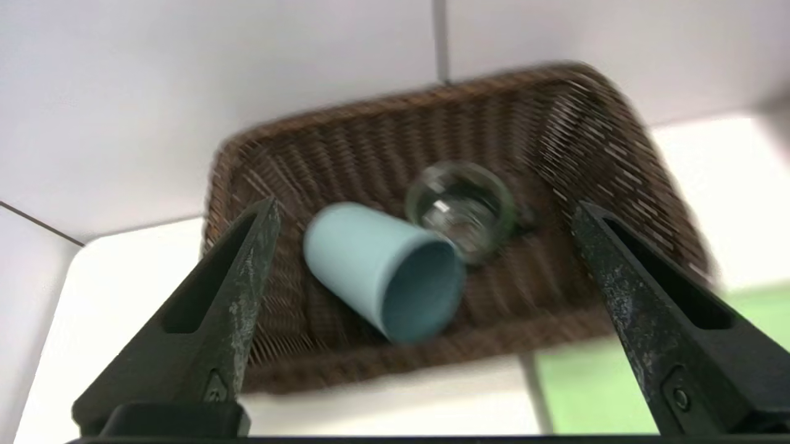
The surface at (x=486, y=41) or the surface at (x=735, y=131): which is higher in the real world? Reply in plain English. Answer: It's the surface at (x=486, y=41).
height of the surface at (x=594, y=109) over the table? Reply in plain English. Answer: It's 3.7 inches up.
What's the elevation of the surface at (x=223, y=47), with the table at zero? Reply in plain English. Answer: It's 6.9 inches up.
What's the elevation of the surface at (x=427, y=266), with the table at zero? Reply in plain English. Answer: Its height is 2.4 inches.
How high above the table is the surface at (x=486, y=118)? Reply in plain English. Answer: It's 3.0 inches up.
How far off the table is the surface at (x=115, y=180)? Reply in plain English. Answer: Its height is 3.1 inches.
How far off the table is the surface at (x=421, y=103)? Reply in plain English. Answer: Its height is 4.2 inches.
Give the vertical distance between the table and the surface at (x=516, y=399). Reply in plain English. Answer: It's 0.0 inches up.
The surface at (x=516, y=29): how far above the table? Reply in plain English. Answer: It's 5.5 inches up.
